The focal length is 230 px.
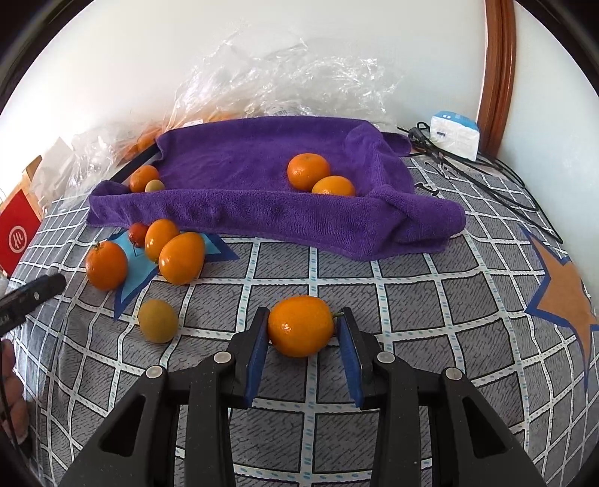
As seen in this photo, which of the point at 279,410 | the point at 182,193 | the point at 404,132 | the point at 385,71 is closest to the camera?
the point at 279,410

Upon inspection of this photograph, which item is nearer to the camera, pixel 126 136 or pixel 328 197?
pixel 328 197

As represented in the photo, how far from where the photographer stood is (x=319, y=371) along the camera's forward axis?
0.356 feet

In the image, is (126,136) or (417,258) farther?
(126,136)

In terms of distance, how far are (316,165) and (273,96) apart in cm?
25.4

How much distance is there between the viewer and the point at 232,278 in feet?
0.495

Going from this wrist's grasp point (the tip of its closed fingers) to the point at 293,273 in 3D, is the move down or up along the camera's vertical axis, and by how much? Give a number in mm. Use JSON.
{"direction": "up", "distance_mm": 25}

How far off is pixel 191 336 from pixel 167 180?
0.704 feet

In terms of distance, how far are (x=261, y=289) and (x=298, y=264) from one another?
1.21 inches

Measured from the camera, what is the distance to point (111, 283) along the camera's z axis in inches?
5.28

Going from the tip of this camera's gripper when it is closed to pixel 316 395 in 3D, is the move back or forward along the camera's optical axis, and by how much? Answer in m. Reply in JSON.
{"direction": "back", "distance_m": 0.029}

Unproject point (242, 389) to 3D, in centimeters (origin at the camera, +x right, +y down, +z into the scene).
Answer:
(-2.0, 4.4, 6.5)

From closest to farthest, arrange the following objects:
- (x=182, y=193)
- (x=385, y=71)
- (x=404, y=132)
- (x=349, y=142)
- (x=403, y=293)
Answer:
(x=403, y=293)
(x=182, y=193)
(x=349, y=142)
(x=385, y=71)
(x=404, y=132)

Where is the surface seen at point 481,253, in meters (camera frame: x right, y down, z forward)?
(0.145, -0.002, 0.149)

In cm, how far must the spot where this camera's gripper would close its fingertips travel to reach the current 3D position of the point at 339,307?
2.1

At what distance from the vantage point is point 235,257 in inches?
6.45

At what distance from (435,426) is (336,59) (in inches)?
17.34

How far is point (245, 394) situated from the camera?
0.208 ft

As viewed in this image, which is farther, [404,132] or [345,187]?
[404,132]

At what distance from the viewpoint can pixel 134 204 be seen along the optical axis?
17.2cm

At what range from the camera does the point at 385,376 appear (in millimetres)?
70

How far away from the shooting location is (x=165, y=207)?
0.556 feet

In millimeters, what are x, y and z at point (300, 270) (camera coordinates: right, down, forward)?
(-3, 10, 153)

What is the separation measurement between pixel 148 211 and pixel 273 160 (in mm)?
150

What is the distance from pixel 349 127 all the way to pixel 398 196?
192 millimetres

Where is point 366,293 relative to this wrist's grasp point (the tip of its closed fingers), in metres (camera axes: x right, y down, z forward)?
(0.037, -0.013, 0.009)

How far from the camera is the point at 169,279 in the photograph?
0.136m
